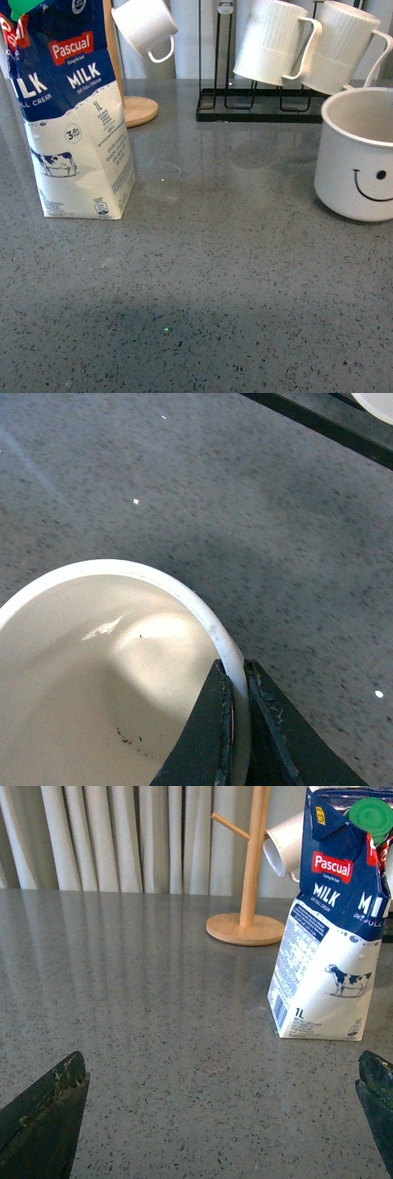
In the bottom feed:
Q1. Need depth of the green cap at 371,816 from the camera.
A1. 0.214 m

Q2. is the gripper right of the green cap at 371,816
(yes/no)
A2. No

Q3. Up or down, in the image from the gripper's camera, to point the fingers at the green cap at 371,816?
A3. Up

